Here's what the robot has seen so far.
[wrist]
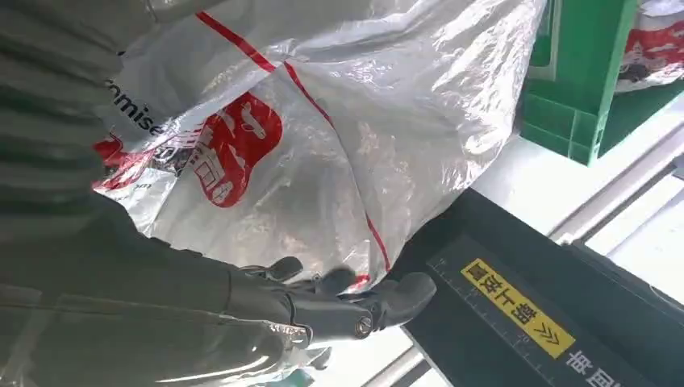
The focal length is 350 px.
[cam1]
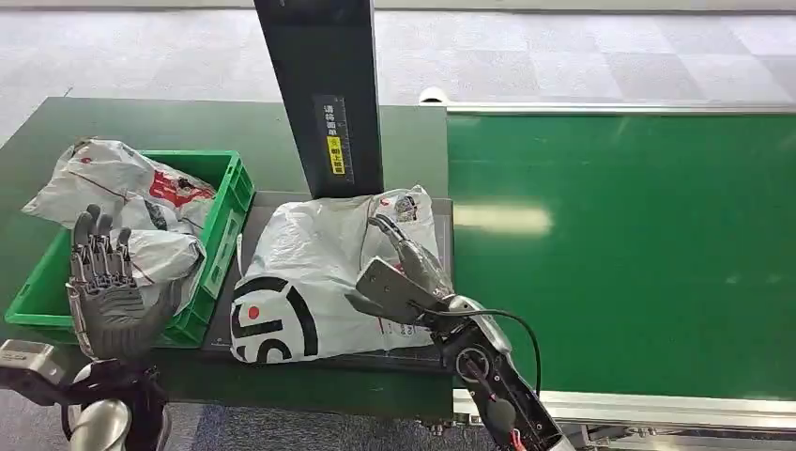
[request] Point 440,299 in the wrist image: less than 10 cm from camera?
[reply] nope
